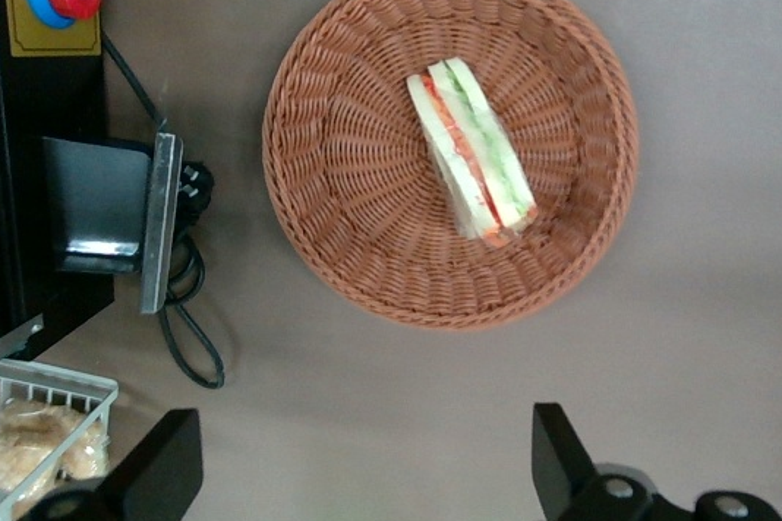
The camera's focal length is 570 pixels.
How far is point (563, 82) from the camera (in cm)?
46.9
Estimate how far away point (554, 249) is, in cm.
49.2
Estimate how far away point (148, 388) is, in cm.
58.4
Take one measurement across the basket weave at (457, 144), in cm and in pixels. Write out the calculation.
True span: about 28.9 cm
Edge pixels: (264, 144), (636, 144)
Apparent span = 636 - 264 = 372 px
